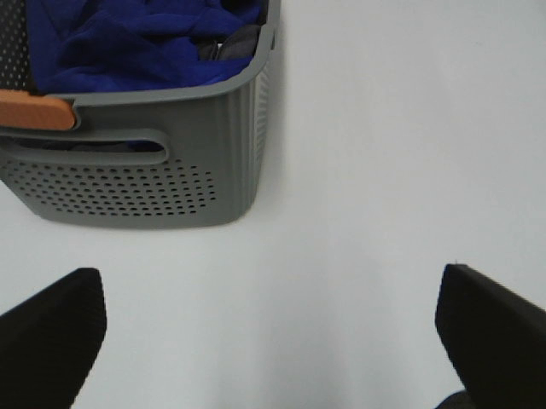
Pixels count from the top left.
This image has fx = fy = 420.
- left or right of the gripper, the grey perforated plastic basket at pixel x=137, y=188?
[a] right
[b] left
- b
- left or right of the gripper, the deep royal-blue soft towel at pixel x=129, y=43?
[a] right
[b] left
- b
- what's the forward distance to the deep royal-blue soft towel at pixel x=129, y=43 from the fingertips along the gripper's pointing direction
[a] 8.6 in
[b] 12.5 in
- b
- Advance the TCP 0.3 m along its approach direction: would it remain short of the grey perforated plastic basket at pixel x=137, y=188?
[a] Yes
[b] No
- b
